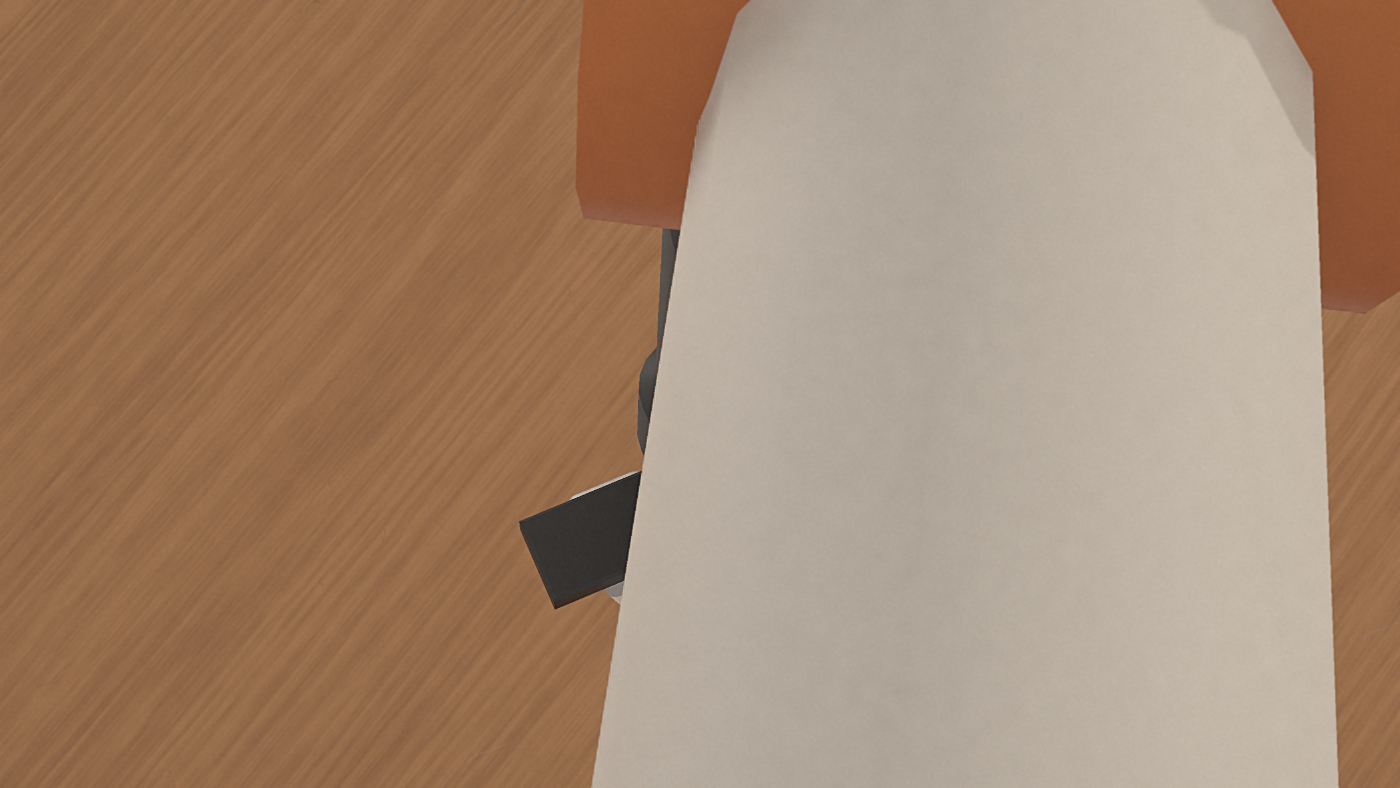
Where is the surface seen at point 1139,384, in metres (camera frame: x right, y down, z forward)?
(0.031, -0.001, 0.196)

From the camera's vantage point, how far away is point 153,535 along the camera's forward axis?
1554mm

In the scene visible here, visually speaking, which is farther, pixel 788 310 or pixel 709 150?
pixel 709 150

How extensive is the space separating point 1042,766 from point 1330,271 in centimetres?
9.2

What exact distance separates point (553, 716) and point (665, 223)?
4.177ft

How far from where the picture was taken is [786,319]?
8.02 inches

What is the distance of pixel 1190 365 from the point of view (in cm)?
20.0

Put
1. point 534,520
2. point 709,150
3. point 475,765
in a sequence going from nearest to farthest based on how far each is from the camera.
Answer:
point 709,150 → point 534,520 → point 475,765

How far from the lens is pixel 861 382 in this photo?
0.197 meters

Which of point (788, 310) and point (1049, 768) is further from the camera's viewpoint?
point (788, 310)

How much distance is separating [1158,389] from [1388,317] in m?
1.466

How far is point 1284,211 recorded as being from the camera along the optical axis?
219 mm

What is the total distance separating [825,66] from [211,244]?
1426mm

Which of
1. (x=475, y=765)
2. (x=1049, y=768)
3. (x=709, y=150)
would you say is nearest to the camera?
(x=1049, y=768)

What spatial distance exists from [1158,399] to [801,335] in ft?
0.085

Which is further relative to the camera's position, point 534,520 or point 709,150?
point 534,520

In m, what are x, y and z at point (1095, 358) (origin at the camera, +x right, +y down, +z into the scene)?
(0.028, -0.002, 0.196)

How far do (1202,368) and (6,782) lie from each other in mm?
1383

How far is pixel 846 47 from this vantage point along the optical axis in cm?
22.1

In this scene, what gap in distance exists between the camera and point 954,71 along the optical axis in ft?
0.701

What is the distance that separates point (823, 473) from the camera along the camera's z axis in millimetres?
193

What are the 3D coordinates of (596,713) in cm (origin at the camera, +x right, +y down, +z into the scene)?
(-5.6, 17.3, 152.5)

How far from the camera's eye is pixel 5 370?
1.585 m
